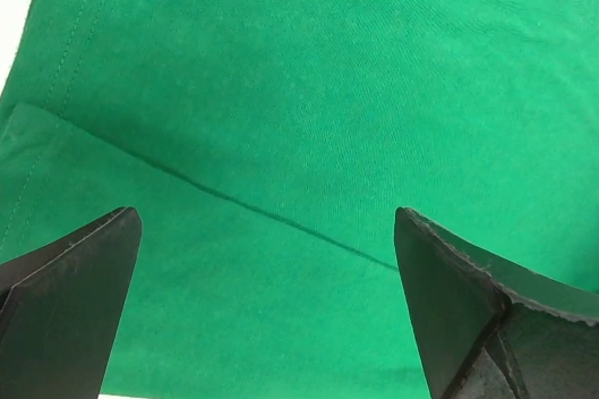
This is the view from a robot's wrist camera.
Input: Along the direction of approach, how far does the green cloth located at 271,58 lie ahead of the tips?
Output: 8.0 cm
